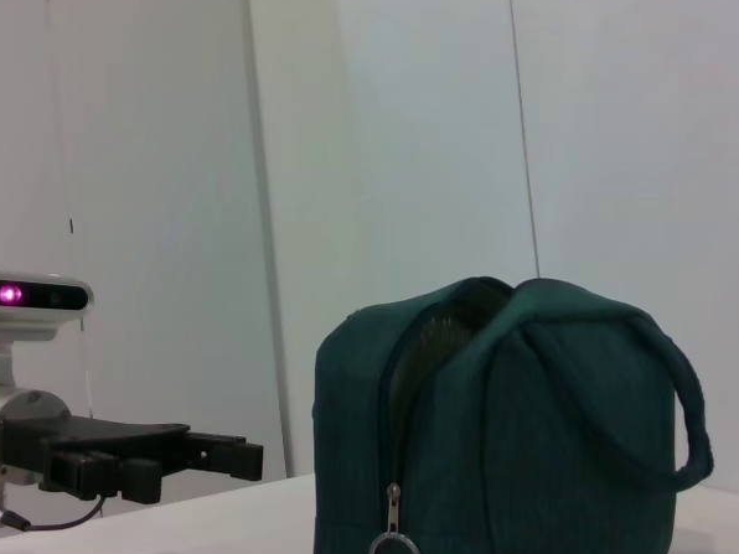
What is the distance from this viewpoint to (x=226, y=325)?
1.372 metres

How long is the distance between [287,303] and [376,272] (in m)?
0.324

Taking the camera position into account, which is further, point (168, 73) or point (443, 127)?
point (168, 73)

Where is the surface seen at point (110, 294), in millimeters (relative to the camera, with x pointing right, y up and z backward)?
(-445, -30, -1298)

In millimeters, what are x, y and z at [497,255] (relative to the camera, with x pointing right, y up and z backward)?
(143, 23, -837)

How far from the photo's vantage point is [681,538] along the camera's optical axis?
52.4 cm

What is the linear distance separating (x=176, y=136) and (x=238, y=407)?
1.644 ft

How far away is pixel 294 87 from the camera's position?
4.013 ft

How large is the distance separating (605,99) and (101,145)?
916 millimetres

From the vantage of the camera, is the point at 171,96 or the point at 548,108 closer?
the point at 548,108

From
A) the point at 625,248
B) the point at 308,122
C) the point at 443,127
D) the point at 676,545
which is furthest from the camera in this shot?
the point at 308,122

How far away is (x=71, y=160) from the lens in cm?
128.2

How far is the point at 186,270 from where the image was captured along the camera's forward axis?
4.423 ft

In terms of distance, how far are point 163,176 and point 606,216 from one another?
0.875 meters

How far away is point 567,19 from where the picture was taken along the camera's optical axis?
28.01 inches

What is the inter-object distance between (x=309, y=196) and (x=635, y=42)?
2.150 ft

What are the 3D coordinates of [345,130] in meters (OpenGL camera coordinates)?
(-0.035, 0.212, -1.091)

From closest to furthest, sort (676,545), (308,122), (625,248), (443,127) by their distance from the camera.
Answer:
1. (676,545)
2. (625,248)
3. (443,127)
4. (308,122)

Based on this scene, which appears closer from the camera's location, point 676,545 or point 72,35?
point 676,545

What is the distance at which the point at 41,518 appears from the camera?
1236 mm

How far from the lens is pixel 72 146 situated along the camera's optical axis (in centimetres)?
128.4

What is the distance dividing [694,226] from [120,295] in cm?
97.7

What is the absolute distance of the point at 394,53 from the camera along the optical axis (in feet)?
3.158
